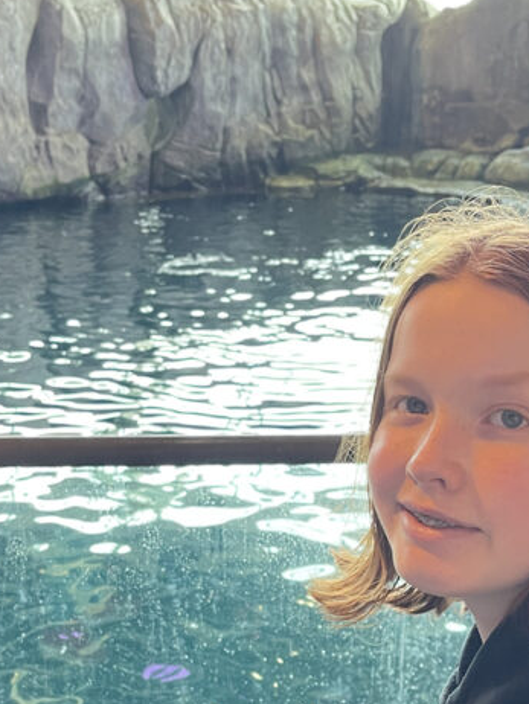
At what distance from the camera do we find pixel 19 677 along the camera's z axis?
2898 millimetres

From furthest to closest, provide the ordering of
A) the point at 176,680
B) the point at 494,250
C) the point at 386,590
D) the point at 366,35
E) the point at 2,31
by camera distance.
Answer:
1. the point at 366,35
2. the point at 2,31
3. the point at 176,680
4. the point at 386,590
5. the point at 494,250

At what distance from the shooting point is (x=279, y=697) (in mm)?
2747

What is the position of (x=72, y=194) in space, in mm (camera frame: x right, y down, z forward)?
(-2527, -2037, 15621)

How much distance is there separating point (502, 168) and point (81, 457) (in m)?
14.9

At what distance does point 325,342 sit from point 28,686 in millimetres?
6244

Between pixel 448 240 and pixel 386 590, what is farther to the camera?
pixel 386 590

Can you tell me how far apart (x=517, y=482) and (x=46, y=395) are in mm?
7145

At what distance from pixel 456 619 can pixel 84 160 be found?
42.9 feet

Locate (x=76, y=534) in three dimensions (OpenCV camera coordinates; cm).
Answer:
(-51, 49, 309)

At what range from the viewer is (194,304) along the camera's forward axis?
1017cm

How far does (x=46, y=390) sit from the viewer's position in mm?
7794

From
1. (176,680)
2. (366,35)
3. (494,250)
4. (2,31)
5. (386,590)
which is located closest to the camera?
(494,250)

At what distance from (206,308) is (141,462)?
8353 mm

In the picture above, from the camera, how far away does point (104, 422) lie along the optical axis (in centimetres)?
703

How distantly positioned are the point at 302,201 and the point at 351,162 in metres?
1.76

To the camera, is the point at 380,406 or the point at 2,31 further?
the point at 2,31

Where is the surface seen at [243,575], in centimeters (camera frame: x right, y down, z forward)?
(-6, 62, 319)

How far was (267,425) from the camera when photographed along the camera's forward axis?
6.80 meters

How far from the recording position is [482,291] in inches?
29.5

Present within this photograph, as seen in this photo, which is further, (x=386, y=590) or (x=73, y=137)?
(x=73, y=137)

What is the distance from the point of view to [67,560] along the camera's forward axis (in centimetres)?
300

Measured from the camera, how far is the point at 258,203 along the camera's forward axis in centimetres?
1601
